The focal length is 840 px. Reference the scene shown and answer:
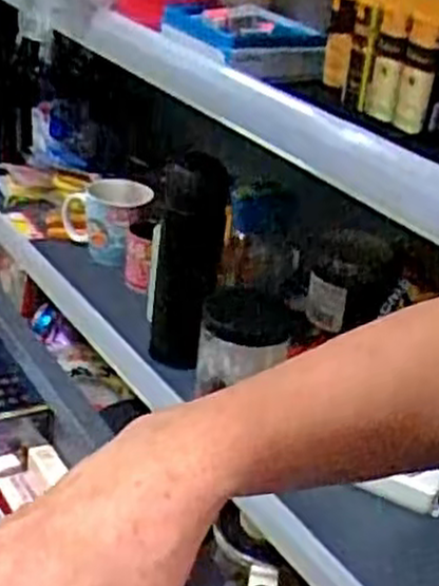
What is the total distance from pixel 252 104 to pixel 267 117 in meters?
0.026

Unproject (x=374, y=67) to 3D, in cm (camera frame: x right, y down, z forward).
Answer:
(10.2, -14.8, 56.9)

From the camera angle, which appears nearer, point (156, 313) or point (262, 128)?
point (262, 128)

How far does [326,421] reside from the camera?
0.327 metres

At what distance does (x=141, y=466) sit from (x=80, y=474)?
0.022 m

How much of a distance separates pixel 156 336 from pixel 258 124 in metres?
0.380

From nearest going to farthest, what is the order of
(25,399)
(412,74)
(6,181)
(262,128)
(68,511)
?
1. (68,511)
2. (25,399)
3. (412,74)
4. (262,128)
5. (6,181)

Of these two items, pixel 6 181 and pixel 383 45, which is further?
pixel 6 181

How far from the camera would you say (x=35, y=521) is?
10.68 inches

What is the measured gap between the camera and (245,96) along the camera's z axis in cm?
64.5

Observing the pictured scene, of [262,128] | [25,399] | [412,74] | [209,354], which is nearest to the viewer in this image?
[25,399]

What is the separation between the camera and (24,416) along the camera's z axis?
42.1cm

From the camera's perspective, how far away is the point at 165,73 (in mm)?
704

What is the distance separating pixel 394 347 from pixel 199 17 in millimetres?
444

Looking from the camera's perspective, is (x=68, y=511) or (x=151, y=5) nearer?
(x=68, y=511)

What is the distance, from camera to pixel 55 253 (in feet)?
3.589

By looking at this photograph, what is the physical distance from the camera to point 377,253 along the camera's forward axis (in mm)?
897

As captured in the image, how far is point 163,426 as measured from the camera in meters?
0.301

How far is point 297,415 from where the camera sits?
1.060 feet

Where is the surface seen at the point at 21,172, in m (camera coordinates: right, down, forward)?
(-0.287, -0.174, 1.232)

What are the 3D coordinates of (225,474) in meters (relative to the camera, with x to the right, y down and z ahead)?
(0.002, 0.064, 0.291)

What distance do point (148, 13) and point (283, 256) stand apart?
0.308 metres

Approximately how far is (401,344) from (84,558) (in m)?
0.173
